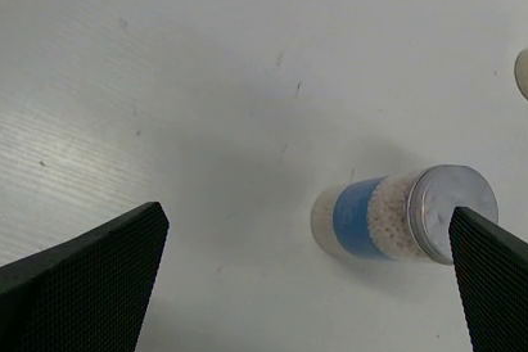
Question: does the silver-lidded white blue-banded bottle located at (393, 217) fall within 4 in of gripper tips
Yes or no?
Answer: no

